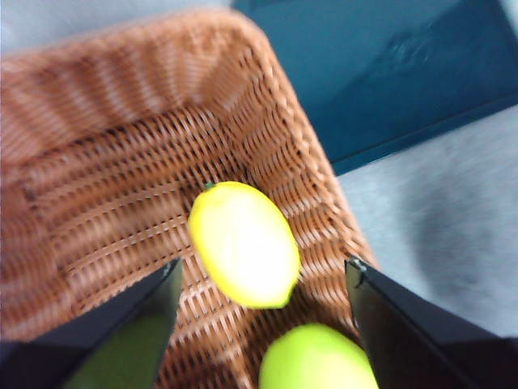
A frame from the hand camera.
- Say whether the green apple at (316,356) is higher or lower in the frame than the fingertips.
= lower
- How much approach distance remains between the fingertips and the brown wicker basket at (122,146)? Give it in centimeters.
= 12.7
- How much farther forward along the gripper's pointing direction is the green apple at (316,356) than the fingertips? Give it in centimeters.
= 3.1
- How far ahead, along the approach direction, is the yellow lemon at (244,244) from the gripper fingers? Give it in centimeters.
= 6.0
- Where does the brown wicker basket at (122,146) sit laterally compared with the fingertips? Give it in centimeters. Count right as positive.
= -9.5
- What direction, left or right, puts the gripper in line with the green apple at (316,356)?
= right
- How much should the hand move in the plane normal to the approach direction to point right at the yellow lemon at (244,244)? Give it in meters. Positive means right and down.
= -0.011, 0.022
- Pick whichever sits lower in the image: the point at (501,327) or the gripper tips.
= the point at (501,327)
